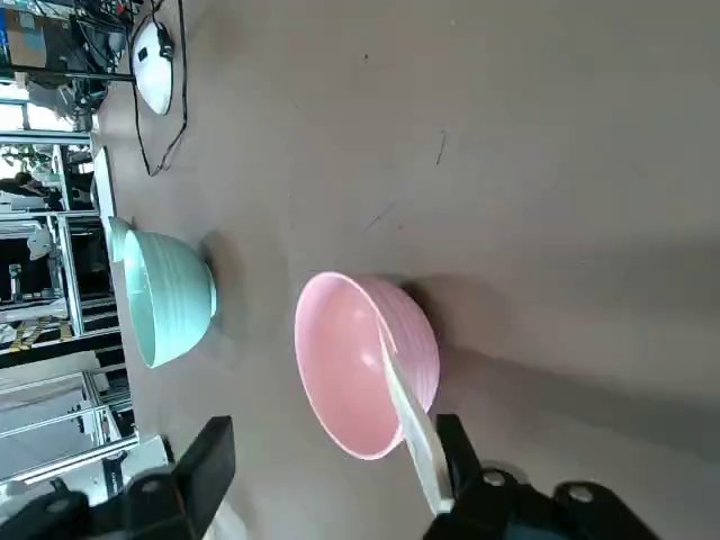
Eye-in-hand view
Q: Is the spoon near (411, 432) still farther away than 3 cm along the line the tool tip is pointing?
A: No.
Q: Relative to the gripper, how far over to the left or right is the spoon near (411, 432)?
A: 1.1 in to the right, roughly.
